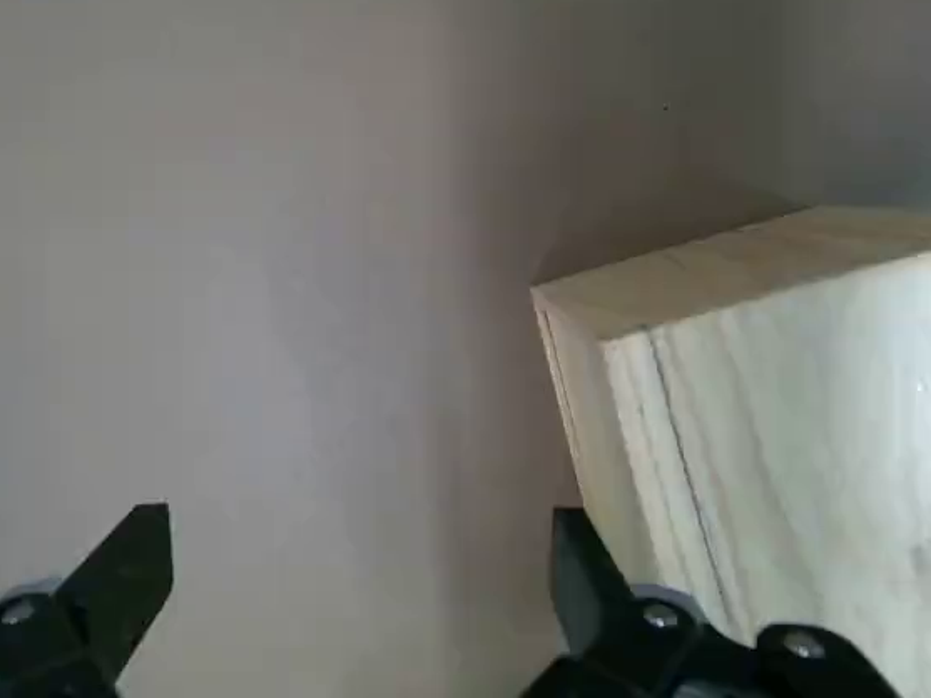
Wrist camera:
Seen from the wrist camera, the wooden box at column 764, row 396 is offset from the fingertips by 0.220 m to the right.
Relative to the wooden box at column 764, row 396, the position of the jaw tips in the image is lower.
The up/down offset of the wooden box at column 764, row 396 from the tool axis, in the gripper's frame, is 0.031 m down.
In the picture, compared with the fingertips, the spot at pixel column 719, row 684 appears lower.
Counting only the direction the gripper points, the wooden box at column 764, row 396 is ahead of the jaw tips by 0.226 m.
